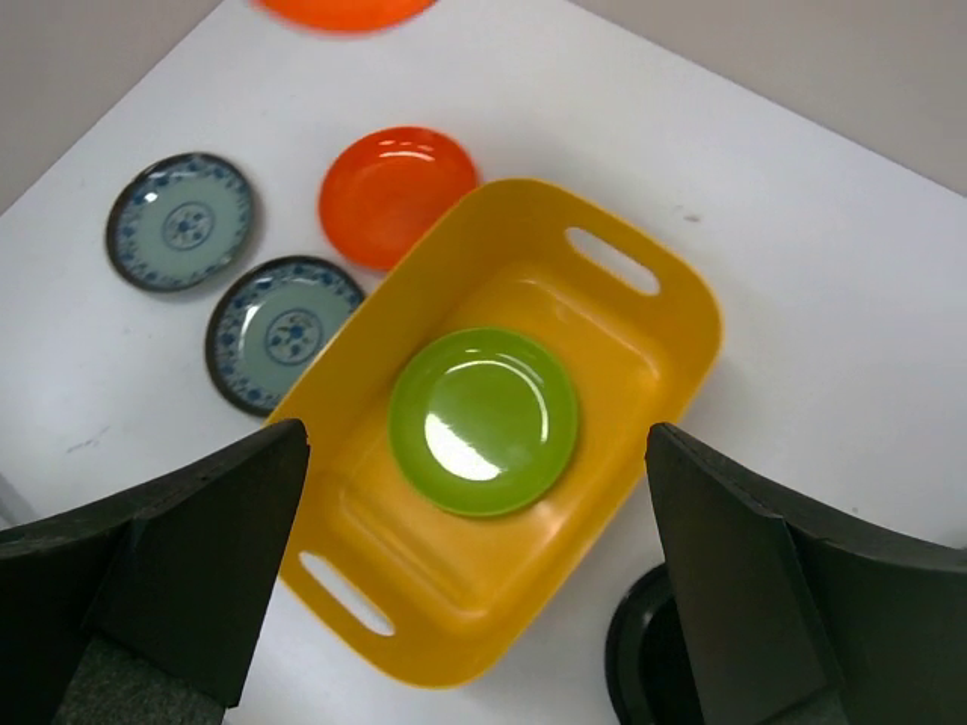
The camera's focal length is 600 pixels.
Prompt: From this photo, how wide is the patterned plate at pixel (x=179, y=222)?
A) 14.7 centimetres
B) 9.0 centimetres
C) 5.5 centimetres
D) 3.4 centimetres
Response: A

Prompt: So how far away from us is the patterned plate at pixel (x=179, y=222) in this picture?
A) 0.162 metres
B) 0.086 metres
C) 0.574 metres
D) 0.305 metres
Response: C

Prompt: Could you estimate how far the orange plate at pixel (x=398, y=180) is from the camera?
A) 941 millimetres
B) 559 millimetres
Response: B

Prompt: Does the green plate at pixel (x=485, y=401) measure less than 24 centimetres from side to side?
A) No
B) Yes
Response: B

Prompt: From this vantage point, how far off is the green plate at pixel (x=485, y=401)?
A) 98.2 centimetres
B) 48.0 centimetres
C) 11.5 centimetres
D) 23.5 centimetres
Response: B

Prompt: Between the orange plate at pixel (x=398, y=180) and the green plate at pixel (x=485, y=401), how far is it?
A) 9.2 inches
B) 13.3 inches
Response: A

